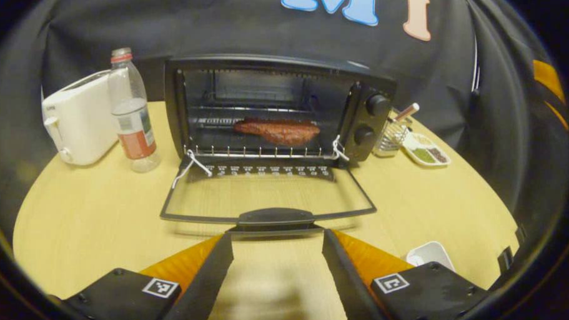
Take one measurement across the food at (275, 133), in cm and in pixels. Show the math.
Real span ≈ 12.7 cm
Opposite edges: (242, 133), (318, 133)
Apparent span = 318 − 242 = 76 px
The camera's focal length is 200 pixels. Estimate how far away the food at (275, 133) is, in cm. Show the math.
Depth = focal length × real span ÷ apparent span = 200 × 12.7 ÷ 76 = 33.4 cm
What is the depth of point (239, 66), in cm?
23.5
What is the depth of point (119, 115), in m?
0.239
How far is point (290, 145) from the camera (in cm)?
32.8
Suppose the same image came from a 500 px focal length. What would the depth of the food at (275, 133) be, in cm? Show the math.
Depth = focal length × real span ÷ apparent span = 500 × 12.7 ÷ 76 = 83.6 cm
